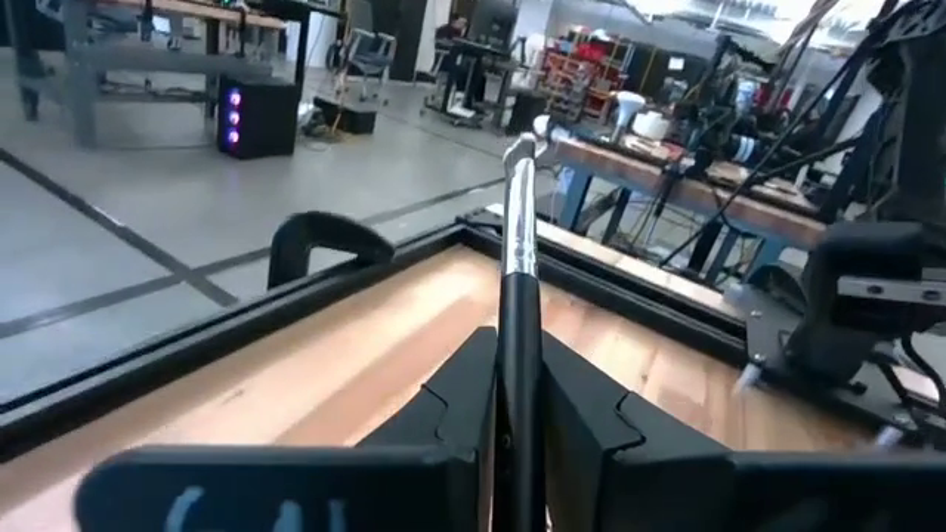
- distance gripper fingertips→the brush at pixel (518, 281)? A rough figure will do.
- 2 centimeters
